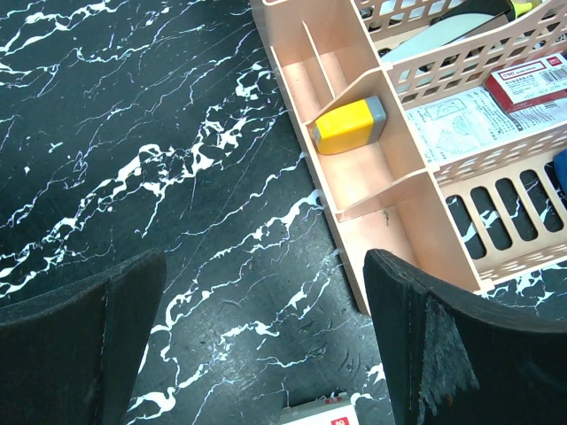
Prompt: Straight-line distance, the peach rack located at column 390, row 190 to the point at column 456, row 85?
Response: 13.8 cm

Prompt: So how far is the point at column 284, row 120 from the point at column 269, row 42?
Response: 7.0 cm

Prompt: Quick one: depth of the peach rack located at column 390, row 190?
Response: 24.6 cm

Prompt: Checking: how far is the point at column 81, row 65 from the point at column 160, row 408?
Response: 34.5 cm

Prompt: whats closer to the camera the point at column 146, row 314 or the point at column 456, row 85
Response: the point at column 146, row 314

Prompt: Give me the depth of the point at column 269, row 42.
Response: 30.2 cm

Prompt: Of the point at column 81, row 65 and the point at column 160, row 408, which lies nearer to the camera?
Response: the point at column 160, row 408

